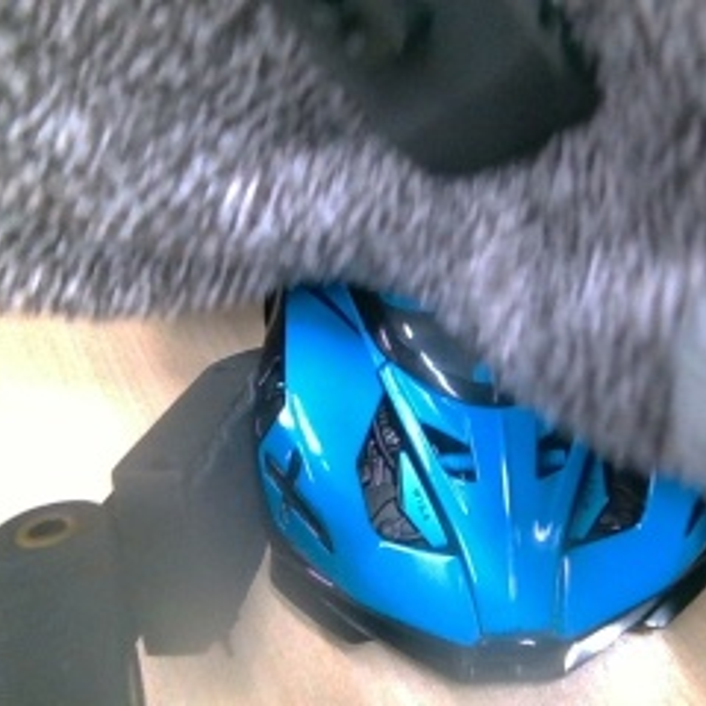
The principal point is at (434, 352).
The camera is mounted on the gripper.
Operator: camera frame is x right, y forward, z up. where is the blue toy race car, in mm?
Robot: (4, 69, -21)
